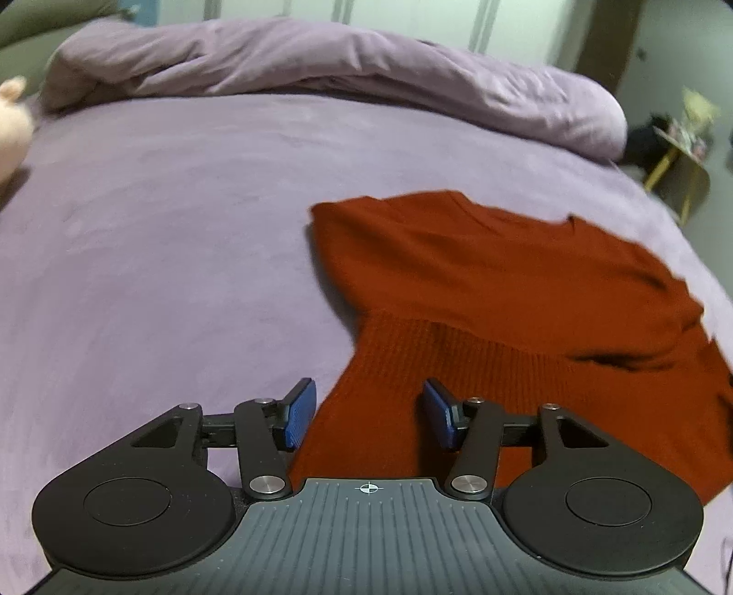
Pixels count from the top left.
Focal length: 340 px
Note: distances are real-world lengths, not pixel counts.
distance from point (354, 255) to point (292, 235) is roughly 62 millimetres
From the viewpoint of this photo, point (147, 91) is 553 millimetres away.
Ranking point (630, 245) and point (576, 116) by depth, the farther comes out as point (576, 116).
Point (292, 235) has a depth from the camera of 274 millimetres.
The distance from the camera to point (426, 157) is 438 millimetres.
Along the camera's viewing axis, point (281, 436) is 97 millimetres out.
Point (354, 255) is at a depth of 248 millimetres.
